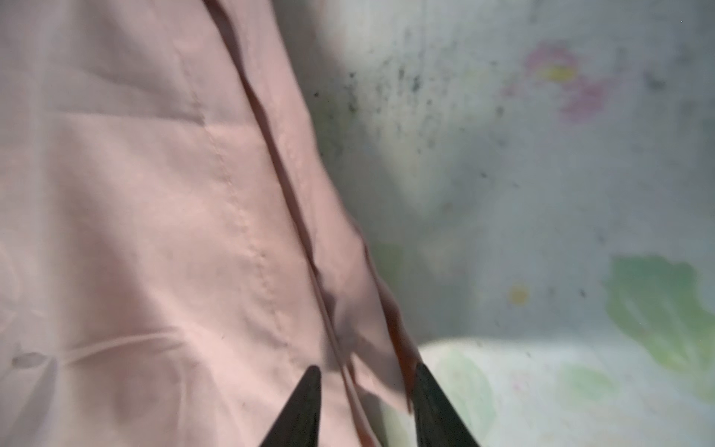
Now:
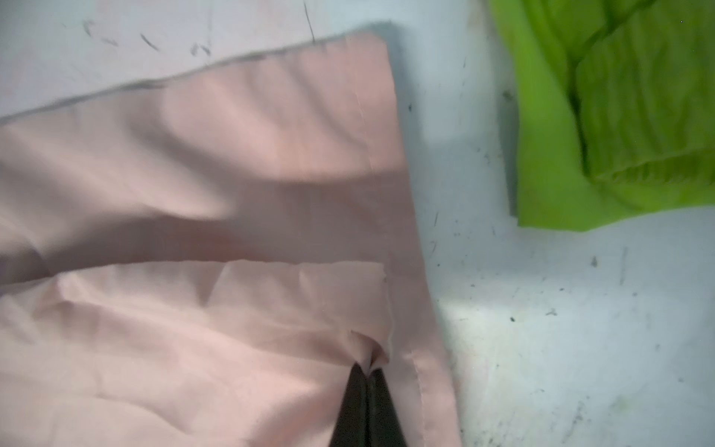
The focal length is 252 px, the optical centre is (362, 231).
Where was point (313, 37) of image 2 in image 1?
out of view
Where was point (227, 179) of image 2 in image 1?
out of view
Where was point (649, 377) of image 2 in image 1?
out of view
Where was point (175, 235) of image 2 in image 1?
out of view
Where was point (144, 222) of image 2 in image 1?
out of view
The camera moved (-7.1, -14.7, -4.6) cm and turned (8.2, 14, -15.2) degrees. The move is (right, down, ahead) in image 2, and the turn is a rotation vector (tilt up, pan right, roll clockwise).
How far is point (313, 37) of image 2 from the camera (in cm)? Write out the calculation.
Match in image 1: out of view, so can't triangulate
Depth by eye ~ 11.9 cm
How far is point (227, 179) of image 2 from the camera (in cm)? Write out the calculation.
Match in image 1: out of view, so can't triangulate
Depth by eye ~ 11.8 cm
